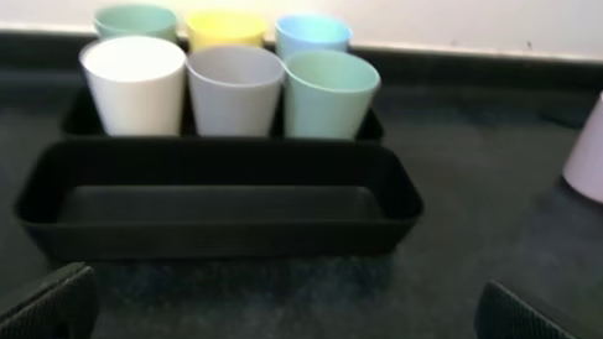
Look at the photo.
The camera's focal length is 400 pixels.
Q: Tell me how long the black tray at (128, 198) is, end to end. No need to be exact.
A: roughly 0.27m
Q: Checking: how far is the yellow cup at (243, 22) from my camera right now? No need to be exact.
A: roughly 0.44m
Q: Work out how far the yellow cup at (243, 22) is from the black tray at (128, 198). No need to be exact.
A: roughly 0.24m
